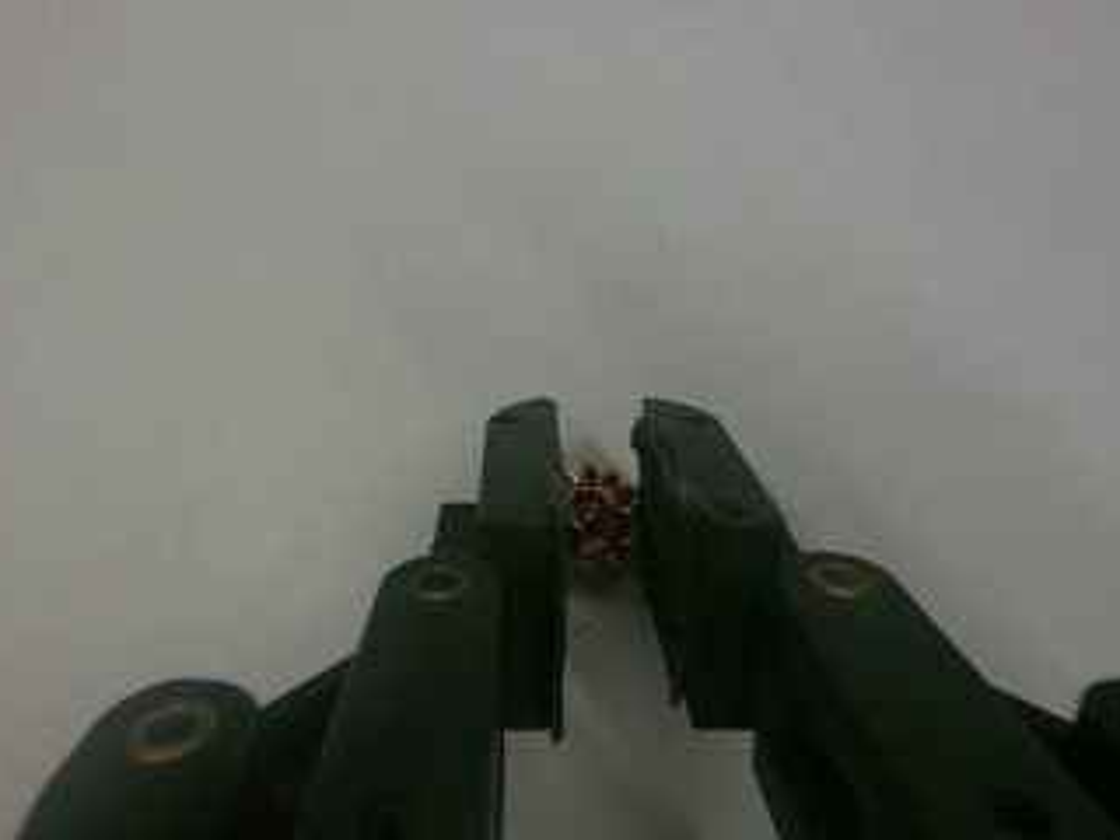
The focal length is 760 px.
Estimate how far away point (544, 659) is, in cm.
7.7
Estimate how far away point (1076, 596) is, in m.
0.11
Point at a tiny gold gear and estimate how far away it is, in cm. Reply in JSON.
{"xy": [596, 519], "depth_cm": 9.5}
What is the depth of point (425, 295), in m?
0.13
